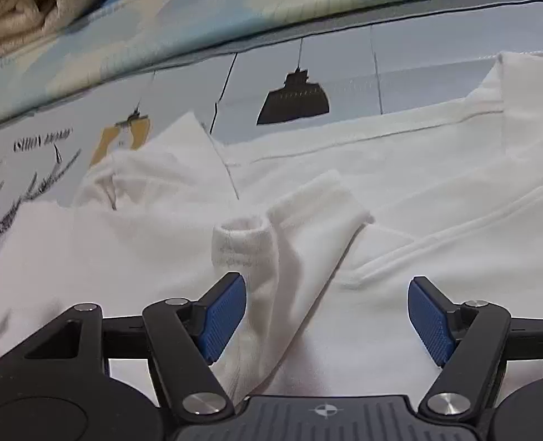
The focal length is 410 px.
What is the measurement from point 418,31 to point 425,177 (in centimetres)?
16.5

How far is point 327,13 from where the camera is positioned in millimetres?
376

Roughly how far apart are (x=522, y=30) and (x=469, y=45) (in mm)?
54

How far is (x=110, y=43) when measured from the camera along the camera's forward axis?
52.0 cm

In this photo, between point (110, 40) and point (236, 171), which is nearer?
point (236, 171)

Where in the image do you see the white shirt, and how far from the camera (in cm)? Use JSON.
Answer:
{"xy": [526, 213], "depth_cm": 19.5}

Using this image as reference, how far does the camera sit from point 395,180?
0.24 metres

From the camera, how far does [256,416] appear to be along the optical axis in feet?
0.19

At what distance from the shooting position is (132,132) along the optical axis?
14.58 inches

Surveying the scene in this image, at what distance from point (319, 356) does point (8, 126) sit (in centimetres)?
55.4

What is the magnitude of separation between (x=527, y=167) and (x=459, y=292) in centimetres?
9.3

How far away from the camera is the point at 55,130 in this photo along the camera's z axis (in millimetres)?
434

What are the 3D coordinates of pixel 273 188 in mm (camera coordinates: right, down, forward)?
(2, -21, 272)

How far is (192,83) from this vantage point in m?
0.38

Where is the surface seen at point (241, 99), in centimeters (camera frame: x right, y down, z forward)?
(-2.7, -10.1, 34.2)

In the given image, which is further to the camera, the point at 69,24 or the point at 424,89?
the point at 69,24

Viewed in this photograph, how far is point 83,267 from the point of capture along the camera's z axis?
0.28m

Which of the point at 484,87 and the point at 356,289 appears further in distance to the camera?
the point at 484,87
